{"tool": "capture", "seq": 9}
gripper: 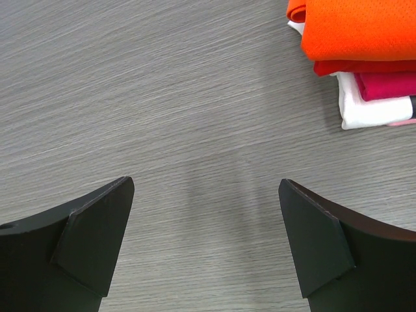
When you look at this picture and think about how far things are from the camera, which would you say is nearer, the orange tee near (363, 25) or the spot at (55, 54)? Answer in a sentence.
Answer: The orange tee near (363, 25) is closest.
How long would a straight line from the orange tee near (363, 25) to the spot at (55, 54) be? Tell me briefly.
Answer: ~35.4 cm
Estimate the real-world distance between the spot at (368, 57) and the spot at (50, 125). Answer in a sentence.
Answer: The distance is about 32.8 cm.
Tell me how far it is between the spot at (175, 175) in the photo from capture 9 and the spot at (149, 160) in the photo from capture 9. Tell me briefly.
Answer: Around 3.3 cm, point to point.
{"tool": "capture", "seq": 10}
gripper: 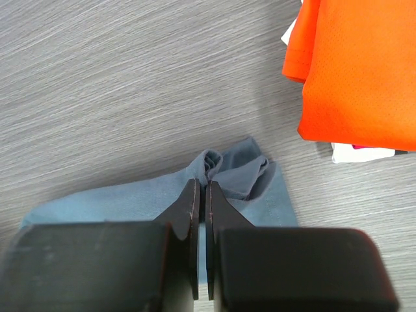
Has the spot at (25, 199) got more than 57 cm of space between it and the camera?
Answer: no
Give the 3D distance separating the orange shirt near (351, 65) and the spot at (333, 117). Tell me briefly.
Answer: Roughly 2.9 cm.
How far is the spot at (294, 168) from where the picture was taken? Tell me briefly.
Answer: Maybe 24.1 cm.
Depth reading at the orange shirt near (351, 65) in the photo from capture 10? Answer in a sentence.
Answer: Its depth is about 13.5 cm.
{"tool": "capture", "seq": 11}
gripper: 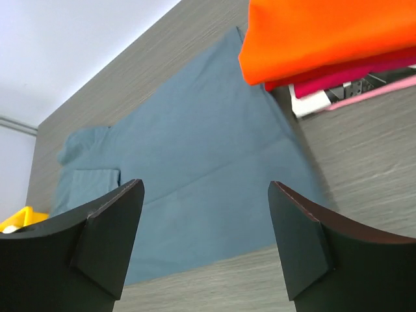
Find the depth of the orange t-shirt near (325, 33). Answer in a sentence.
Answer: The depth is 24.2 cm.
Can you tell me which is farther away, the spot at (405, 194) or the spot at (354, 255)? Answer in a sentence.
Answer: I think the spot at (405, 194).
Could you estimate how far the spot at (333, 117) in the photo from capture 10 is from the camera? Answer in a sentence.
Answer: That's 13.9 cm.
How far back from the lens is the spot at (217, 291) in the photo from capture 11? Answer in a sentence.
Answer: It's roughly 33.1 cm from the lens.
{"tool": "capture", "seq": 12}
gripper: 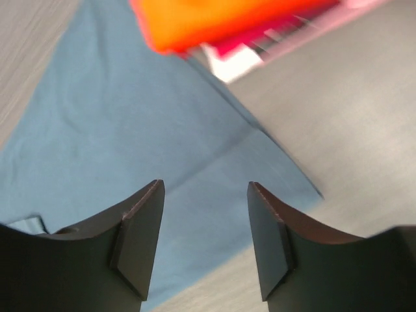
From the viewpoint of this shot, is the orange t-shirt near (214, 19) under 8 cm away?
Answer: no
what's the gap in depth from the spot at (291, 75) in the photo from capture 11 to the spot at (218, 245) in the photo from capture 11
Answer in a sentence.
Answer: That's about 8.3 cm.
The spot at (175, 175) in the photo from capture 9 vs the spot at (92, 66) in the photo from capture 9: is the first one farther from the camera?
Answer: no
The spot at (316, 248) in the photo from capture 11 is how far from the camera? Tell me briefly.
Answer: About 8.3 cm.
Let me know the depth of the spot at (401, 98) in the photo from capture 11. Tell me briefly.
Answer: 26.9 cm, roughly.
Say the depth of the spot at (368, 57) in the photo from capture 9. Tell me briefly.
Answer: Approximately 13.6 cm.
